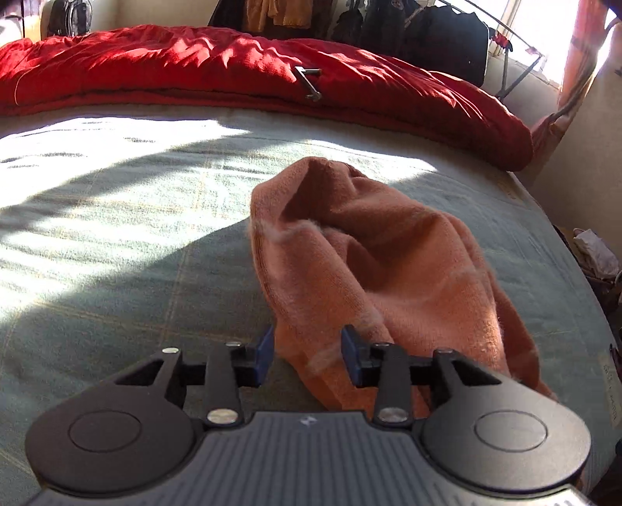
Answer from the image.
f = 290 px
> Need depth of the surface at (269, 216) from the camera. Measure in cm. Roughly is fine. Leave out the unit.
22
> Compute the depth of the surface at (458, 162) in camera coordinates. Measure in cm. Roughly is fine. Leave out the unit.
62
> For this image, determine the depth of the surface at (212, 459). Measure in cm. Roughly is fine. Leave out the unit.
4
> I want to know how far the surface at (127, 330) is from the camera. Measure in cm. Roughly is fine. Leave out the unit.
20
> Give an estimate of the distance between the surface at (110, 162) and the surface at (458, 162). Measure in cm. Roughly is fine. Leave out the unit.
73
> What's the depth to the surface at (283, 25)? Measure in cm. Roughly is fine. Leave out the unit.
115
> Less than 20 centimetres between the lens and the surface at (110, 162)? Return a boolean.
False
> Please report the distance between the lens and the surface at (199, 153). Measure in cm. Roughly is fine. Leave out the unit.
39
